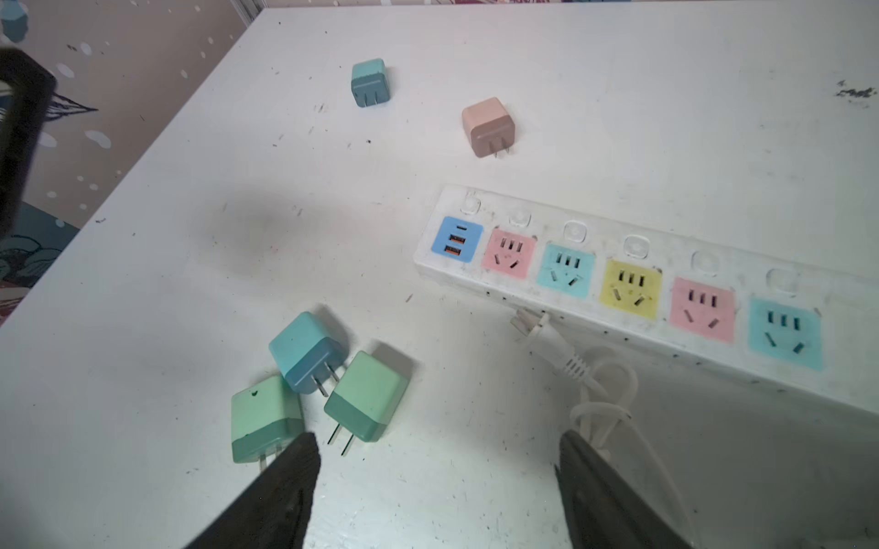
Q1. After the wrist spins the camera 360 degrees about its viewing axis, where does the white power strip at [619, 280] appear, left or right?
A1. Right

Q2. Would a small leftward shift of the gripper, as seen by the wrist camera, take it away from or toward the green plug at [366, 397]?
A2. Toward

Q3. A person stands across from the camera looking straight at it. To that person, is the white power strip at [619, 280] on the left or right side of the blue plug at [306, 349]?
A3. Left

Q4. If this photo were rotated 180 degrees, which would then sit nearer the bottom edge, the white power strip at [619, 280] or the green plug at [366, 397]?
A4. The white power strip

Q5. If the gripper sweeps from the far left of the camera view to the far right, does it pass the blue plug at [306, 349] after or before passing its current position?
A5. Before

